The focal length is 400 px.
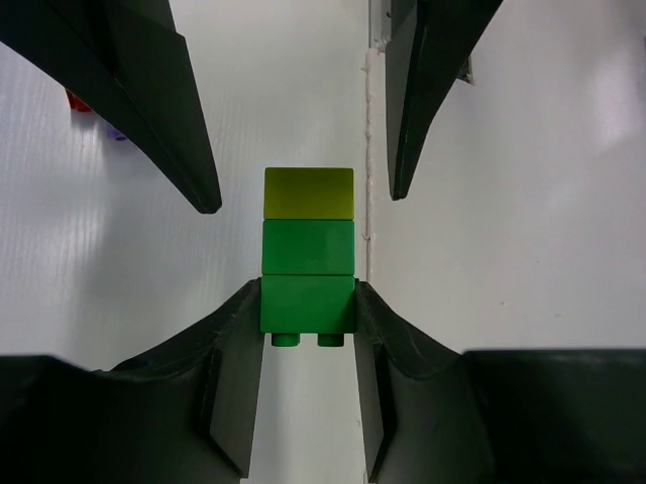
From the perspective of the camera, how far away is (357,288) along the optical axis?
0.442 ft

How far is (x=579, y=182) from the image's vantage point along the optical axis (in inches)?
18.83

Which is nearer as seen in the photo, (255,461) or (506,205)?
(255,461)

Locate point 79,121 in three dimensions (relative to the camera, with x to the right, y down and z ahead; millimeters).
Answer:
(-164, -80, 260)

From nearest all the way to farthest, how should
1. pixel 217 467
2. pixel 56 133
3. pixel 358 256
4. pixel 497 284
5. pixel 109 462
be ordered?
pixel 109 462
pixel 217 467
pixel 56 133
pixel 358 256
pixel 497 284

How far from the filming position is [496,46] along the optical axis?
455 millimetres

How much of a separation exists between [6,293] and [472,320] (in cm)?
35.6

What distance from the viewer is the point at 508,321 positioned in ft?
1.27

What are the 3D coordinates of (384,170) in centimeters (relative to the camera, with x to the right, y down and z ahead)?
(5.1, -6.4, 35.6)

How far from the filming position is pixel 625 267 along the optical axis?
0.49 meters

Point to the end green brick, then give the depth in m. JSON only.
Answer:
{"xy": [308, 306], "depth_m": 0.133}

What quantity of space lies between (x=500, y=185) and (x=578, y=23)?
0.32 meters

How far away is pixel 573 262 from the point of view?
1.469ft

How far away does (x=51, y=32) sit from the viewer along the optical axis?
0.08m

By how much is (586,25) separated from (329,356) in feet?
1.93

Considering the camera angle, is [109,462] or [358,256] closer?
[109,462]

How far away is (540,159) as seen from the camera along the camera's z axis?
0.45m

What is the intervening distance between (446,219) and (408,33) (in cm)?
29.3
